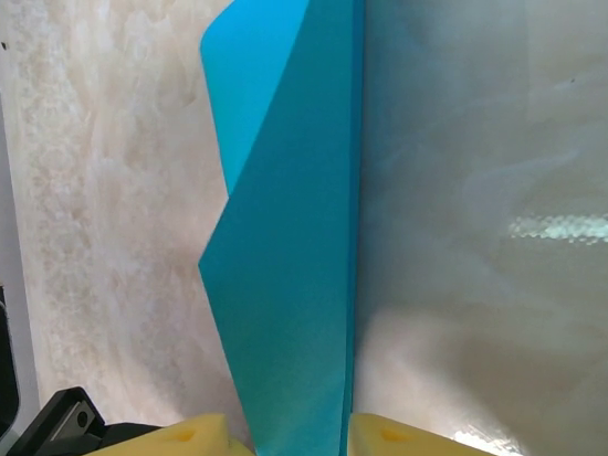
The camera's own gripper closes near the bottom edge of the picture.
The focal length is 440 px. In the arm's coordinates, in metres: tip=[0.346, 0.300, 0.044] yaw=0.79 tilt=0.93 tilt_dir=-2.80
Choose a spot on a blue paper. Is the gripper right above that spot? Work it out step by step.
Blue paper: pixel (284, 223)
Where the gripper would land: (391, 392)
Gap right in the picture ≈ -0.013 m
Gap up in the picture ≈ 0.045 m
Picture right, in the arm's axes = (cos(yaw), sin(yaw)) = (cos(0.79), sin(0.79)) = (0.704, 0.710)
Picture up, in the arm's axes = (-sin(yaw), cos(yaw)) = (-0.710, 0.704)
Move = gap right × picture right + gap up × picture up = -0.013 × (0.704, 0.710) + 0.045 × (-0.710, 0.704) = (-0.041, 0.022) m
New position = tip + move = (0.346, 0.300) + (-0.041, 0.022) = (0.305, 0.322) m
Length of the move = √((-0.041)² + 0.022²) = 0.047 m
Lined up (within 0.02 m)? 0.047 ≥ 0.02, so no
